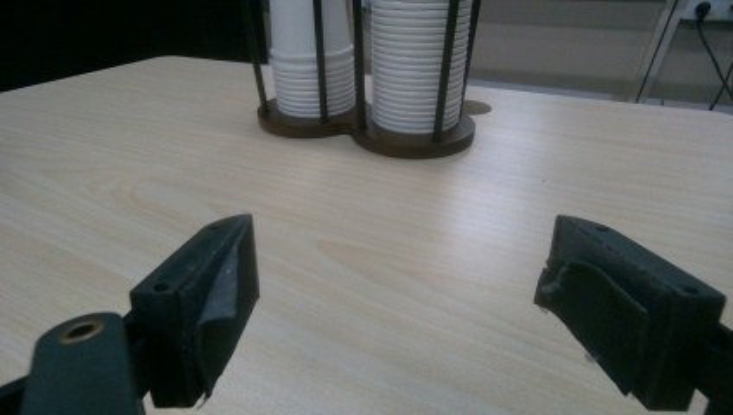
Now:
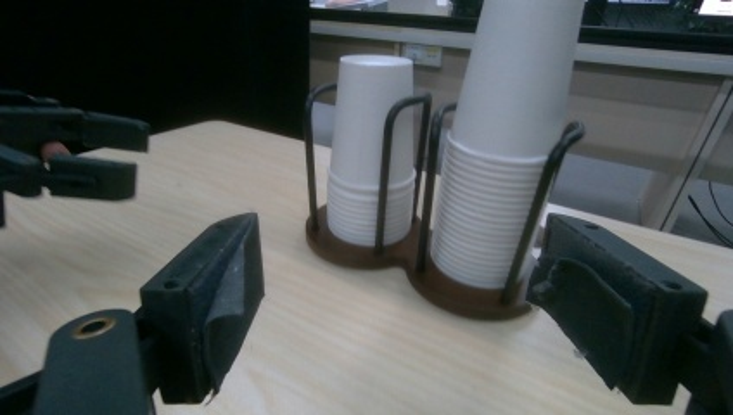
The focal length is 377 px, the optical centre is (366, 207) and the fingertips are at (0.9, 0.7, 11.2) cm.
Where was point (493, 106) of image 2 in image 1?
out of view
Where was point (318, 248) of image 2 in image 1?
[270, 125]
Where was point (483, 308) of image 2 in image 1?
[417, 146]
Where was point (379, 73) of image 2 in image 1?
out of view
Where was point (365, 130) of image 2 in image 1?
[297, 3]
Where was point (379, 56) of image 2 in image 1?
out of view
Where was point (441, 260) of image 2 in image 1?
[379, 115]
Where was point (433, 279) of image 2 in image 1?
[374, 134]
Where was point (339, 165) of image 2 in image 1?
[278, 39]
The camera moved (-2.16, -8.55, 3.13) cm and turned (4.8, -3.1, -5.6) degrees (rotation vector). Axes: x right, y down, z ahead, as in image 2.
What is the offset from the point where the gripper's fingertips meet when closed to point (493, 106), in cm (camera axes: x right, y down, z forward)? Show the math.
Same point in image 1: out of view, so can't triangulate
Depth ~ 21.9 cm
Right of the camera = (x - centre x) * depth / focal length = (493 - 366) * 21.9 / 377 = 7.4 cm
Down from the camera = (y - centre y) * depth / focal length = (106 - 207) * 21.9 / 377 = -5.9 cm
From the fingertips = (right, down, depth) - fingertips = (7.4, -5.9, 21.9) - (0.9, 0.7, 11.2) = (6.5, -6.6, 10.7) cm
Is that point where the fingertips would close? no
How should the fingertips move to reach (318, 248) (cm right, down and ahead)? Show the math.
Same point in image 1: (270, 125)
Lens distortion: small
With the camera's turn undone = (270, 125) rotated by (-4.8, 3.1, 5.6) degrees = (299, 151)
Parallax in y = 151 - 248 = -97 px
Pixels from centre = 151 - 207 = -56 px
Depth = (focal length * move down - pixels from centre * move ahead) / parallax = (377 * (-8.55) - (-56) * 3.13) / (-97) = (-3223.35 - (-175.28)) / (-97) = -3048.07 / (-97) = 31.4 cm
Right of the camera = (x - centre x) * depth / focal length = (318 - 366) * 31.4 / 377 = -4.0 cm
Down from the camera = (y - centre y) * depth / focal length = (248 - 207) * 31.4 / 377 = 3.4 cm
From the fingertips = (right, down, depth) - fingertips = (-4.0, 3.4, 31.4) - (0.9, 0.7, 11.2) = (-4.9, 2.7, 20.2) cm
Is that point where the fingertips would close? no
